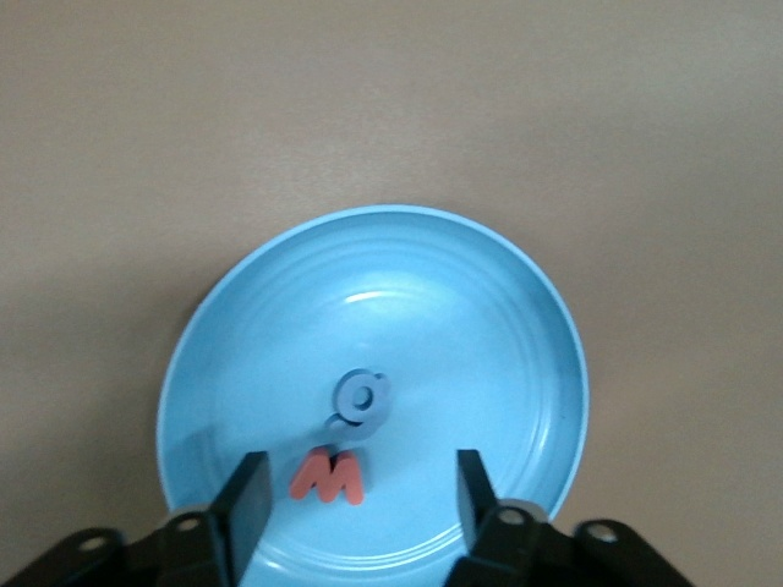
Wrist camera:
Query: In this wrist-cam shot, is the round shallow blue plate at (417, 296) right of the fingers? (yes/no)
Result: Yes.
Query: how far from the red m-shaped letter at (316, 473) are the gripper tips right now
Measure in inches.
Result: The gap between the jaw tips and the red m-shaped letter at (316, 473) is about 2.7 in.
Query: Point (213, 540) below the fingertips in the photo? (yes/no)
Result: Yes.
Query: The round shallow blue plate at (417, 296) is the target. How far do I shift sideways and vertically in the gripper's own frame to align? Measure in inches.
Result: To line the gripper up with the round shallow blue plate at (417, 296) in its own frame, it should move 0.9 in right and 2.0 in up.
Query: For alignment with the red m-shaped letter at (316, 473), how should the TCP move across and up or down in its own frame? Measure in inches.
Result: The in-plane displacement from the gripper axis to the red m-shaped letter at (316, 473) amounts to 1.0 in left and 1.2 in down.
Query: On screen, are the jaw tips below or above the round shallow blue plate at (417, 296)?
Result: In the image, the jaw tips are below the round shallow blue plate at (417, 296).
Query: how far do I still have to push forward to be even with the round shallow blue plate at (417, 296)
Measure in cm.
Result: Measured along the approach axis, the fingertips are short of the round shallow blue plate at (417, 296) by 7.3 cm.
